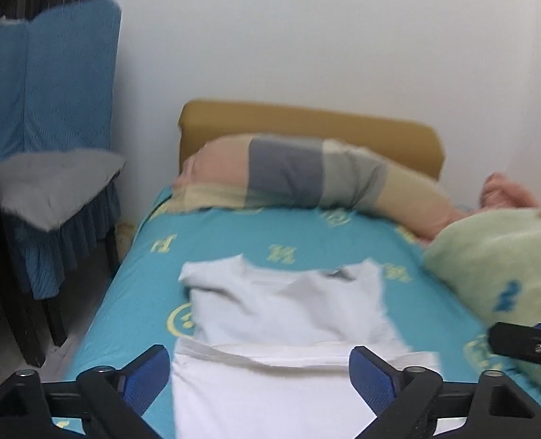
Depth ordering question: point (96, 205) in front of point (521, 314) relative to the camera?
no

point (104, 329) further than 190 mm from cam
yes

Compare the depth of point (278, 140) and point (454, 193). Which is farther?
point (454, 193)

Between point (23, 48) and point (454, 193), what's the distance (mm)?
1590 mm

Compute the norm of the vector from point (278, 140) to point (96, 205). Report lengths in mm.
519 mm

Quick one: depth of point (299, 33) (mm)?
1012 mm

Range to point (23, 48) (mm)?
869 mm

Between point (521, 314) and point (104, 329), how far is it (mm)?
549 mm

